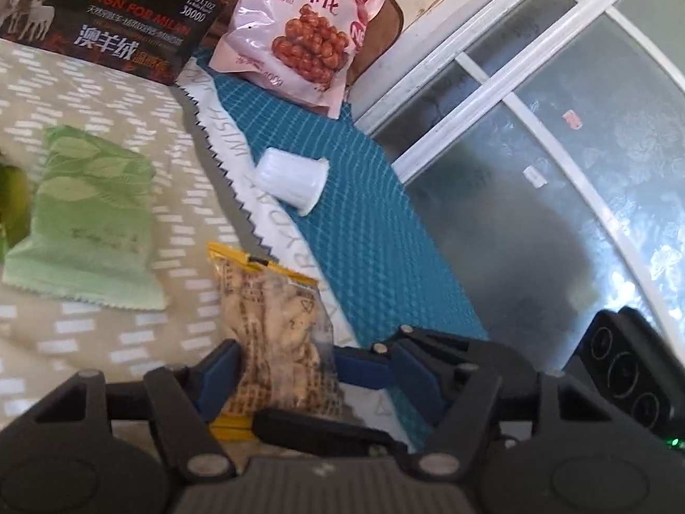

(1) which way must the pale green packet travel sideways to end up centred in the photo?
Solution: right
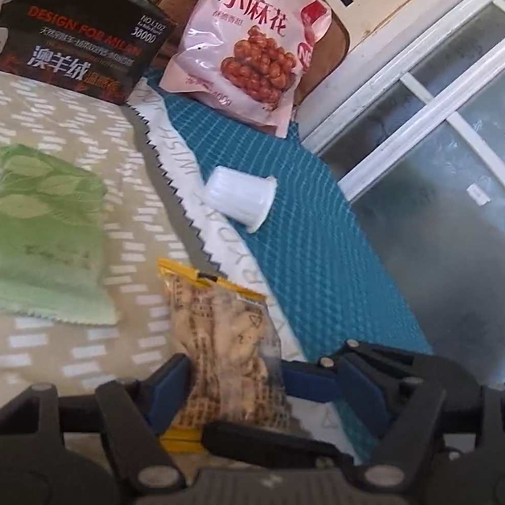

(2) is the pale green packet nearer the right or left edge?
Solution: left
